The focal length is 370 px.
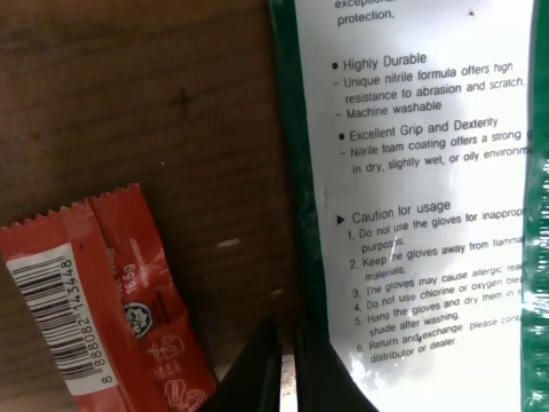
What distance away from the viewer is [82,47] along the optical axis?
0.272ft

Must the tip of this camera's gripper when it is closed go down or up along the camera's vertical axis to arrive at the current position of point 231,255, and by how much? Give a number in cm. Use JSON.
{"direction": "up", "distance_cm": 2.2}

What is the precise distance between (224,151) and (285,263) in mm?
32

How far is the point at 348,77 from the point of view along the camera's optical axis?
3.26 inches

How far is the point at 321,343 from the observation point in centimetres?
7.7

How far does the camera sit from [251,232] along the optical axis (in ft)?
0.30

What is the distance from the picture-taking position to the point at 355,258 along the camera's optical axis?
90mm

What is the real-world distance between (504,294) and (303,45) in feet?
0.26

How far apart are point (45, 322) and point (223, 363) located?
0.04 m

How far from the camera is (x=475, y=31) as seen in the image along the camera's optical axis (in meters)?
0.08

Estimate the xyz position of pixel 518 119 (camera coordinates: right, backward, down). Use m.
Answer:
(0.058, -0.085, -0.020)

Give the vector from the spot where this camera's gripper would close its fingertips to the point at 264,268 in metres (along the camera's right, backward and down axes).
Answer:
(-0.004, 0.001, -0.018)

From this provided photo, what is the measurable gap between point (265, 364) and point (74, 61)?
78 millimetres

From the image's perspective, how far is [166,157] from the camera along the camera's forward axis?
0.09 metres

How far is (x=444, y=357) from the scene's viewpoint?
0.316ft

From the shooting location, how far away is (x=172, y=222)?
0.09 meters

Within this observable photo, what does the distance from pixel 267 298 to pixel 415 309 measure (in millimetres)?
38

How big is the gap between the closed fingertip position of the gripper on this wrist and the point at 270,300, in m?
0.01

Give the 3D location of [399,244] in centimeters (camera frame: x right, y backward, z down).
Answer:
(3.0, -8.9, 0.9)

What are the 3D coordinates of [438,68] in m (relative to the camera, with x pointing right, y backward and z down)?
(0.037, -0.082, -0.031)

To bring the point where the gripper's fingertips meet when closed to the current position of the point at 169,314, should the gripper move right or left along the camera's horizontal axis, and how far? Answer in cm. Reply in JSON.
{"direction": "left", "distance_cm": 2.6}

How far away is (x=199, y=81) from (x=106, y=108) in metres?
0.02
